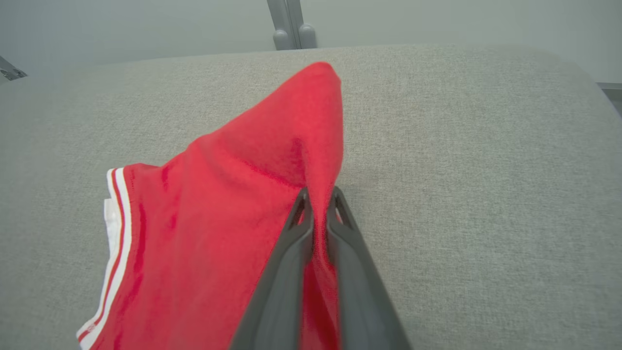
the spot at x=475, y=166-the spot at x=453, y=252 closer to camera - the spot at x=453, y=252
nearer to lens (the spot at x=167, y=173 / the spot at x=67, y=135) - the spot at x=167, y=173
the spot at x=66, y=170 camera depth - 0.23 m
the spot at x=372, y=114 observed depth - 0.22 m
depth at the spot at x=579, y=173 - 0.19 m
